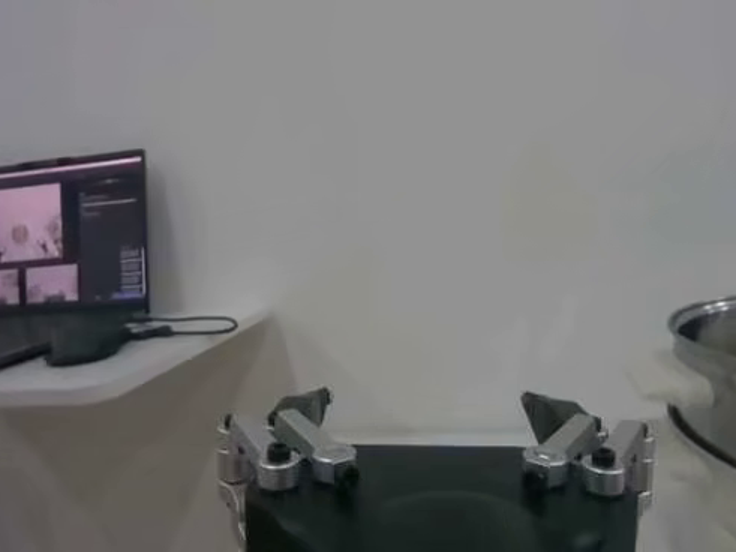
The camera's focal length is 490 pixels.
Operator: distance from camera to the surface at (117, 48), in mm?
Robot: Roughly 808 millimeters.
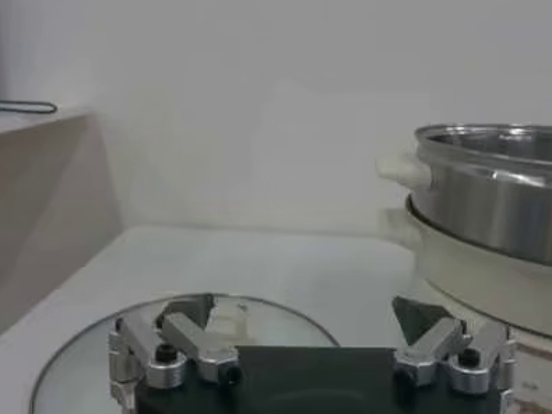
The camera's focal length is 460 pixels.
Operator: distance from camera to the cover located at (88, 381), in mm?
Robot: Roughly 436 millimeters.
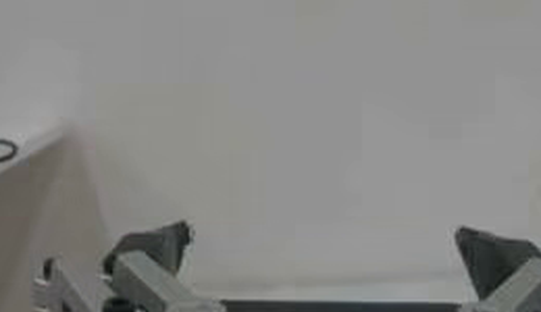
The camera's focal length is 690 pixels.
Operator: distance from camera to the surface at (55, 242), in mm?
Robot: Roughly 820 millimeters.
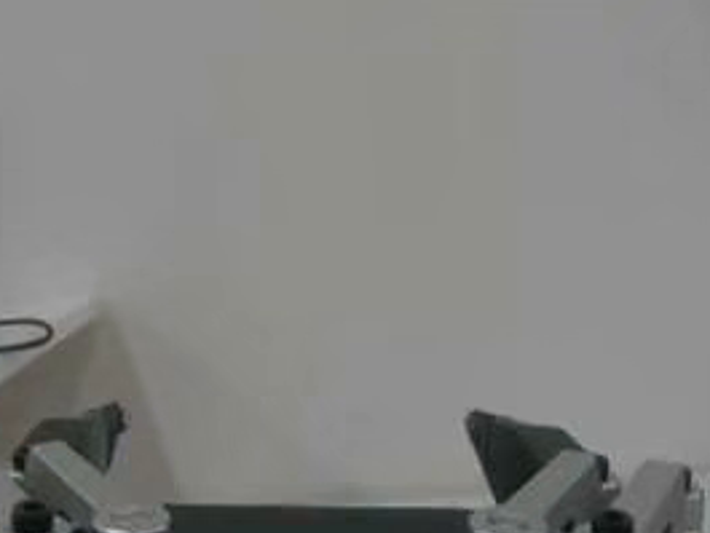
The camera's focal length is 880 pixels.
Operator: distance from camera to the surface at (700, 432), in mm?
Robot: Roughly 727 millimeters.
